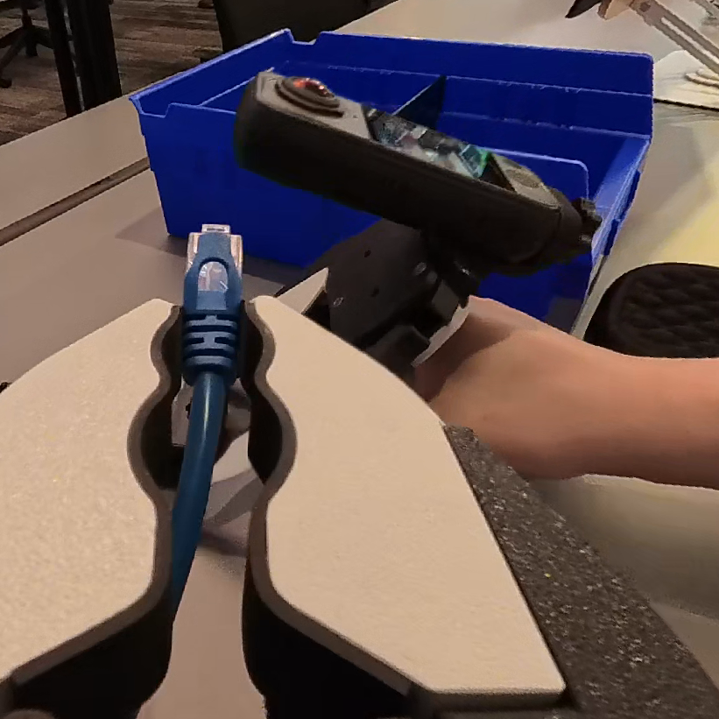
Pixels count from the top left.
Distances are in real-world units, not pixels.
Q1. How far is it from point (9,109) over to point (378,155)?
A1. 337.1 cm

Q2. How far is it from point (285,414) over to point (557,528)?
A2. 3.5 cm

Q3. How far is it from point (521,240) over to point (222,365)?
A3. 15.3 cm

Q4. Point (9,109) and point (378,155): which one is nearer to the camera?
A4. Point (378,155)

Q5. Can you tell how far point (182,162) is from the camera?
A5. 45.4 cm

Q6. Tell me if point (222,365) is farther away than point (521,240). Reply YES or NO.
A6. NO

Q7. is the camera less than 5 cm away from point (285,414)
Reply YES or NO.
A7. NO

